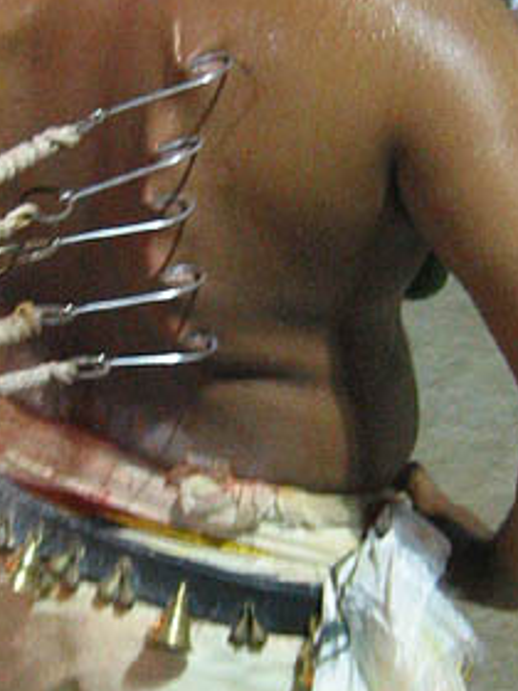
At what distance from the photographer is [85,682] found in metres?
1.72

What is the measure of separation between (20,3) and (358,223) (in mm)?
355

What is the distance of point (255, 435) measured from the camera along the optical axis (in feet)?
5.47

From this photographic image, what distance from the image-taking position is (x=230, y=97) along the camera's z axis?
5.04 feet

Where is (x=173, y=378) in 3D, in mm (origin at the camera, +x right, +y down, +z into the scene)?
(-71, 28, 1658)

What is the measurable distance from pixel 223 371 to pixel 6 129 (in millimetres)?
284

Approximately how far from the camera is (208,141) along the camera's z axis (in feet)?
5.10

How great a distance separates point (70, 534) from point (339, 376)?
27 cm

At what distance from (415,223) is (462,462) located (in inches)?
83.4

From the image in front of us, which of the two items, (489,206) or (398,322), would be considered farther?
(398,322)

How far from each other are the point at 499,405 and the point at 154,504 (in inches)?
86.3

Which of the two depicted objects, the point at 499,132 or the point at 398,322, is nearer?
the point at 499,132

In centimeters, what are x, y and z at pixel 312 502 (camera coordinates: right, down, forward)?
(4, 13, 170)

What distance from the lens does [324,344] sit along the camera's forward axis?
1.64 metres

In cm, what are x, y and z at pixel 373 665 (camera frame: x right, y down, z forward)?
(9, 26, 167)

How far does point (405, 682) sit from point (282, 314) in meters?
0.32

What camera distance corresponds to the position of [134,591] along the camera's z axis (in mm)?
1683

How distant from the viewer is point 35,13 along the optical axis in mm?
1645

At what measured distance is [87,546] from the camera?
1707 mm

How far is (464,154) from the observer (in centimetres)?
146
